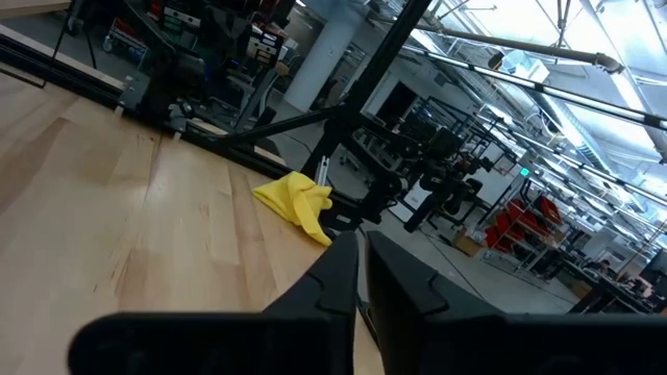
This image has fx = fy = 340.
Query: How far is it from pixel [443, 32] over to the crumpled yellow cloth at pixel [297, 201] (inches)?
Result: 195.6 inches
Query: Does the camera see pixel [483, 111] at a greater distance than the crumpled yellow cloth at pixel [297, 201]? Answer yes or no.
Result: yes
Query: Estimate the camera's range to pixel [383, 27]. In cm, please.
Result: 509.7 centimeters
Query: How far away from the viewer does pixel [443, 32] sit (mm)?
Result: 4779 millimeters
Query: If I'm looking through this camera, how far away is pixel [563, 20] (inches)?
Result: 136.1 inches
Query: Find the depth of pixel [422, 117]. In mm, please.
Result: 4980 millimeters
